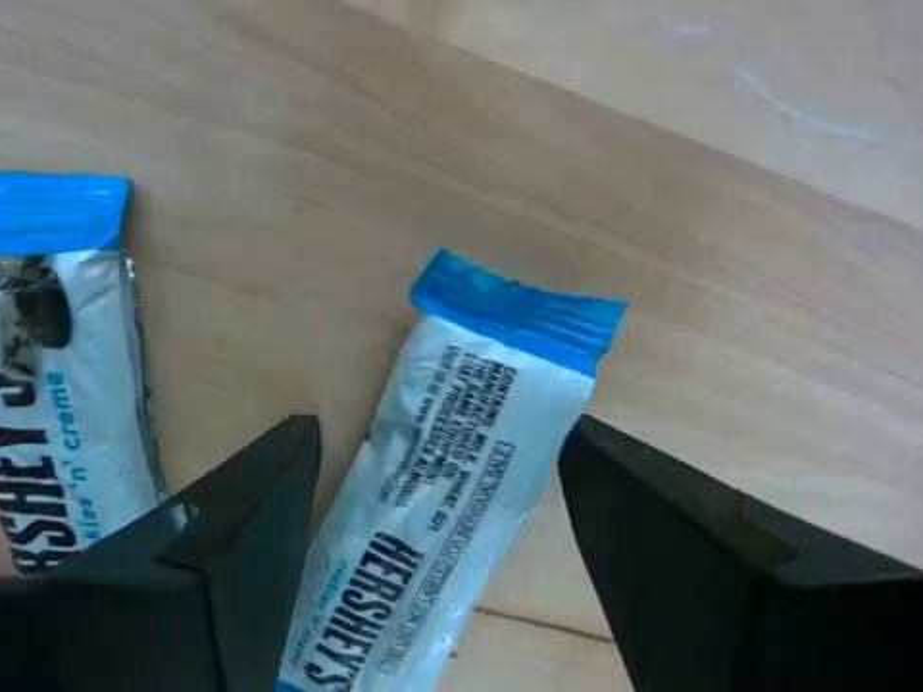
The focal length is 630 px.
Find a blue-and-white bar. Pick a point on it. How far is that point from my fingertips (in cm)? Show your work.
Where the fingertips would meet: at (456, 450), depth ≈ 10.9 cm
Blue-and-white bar: at (425, 502), depth ≈ 10.2 cm
Ahead = object depth - fingertip depth = 10.2 - 10.9 = -0.7 cm
Right of the fingertips ≈ -0.6 cm
Down from the fingertips ≈ 0.7 cm
Distance = sqrt(ahead^2 + right^2 + down^2) = sqrt((-0.7)^2 + (-0.6)^2 + 0.7^2) = 1.2 cm
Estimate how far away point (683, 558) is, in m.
0.073
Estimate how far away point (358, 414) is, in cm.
10.9
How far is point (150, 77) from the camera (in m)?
0.087
